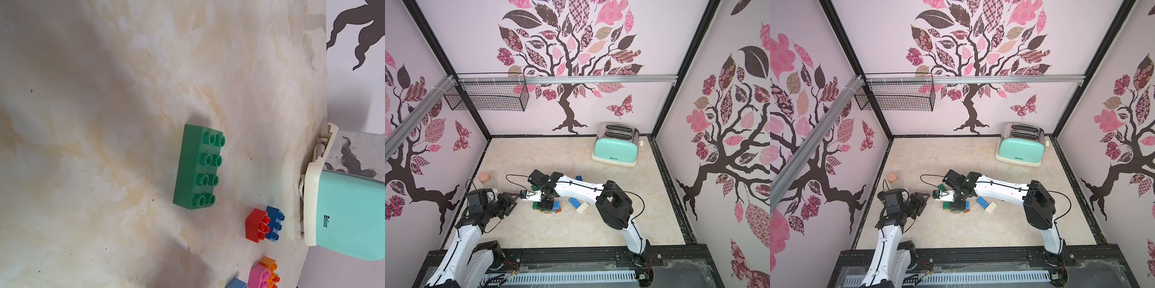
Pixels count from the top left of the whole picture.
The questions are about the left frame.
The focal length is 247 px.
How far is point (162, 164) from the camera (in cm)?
18.6
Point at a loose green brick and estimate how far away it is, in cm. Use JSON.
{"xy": [199, 171], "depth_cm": 19.6}
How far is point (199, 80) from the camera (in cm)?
20.0
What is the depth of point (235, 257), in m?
0.333
